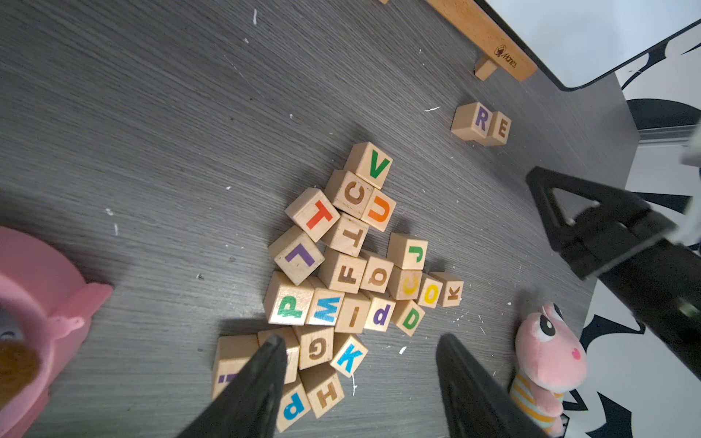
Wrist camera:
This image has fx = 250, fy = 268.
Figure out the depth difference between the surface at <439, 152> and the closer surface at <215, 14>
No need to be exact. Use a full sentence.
Taking the surface at <215, 14> as the reference, the surface at <439, 152> is farther away by 0.12 m.

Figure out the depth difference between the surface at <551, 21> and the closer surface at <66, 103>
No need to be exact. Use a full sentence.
Taking the surface at <66, 103> as the reference, the surface at <551, 21> is farther away by 0.10 m.

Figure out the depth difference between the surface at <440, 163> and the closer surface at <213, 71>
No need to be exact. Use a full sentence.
Taking the surface at <213, 71> as the reference, the surface at <440, 163> is farther away by 0.12 m.

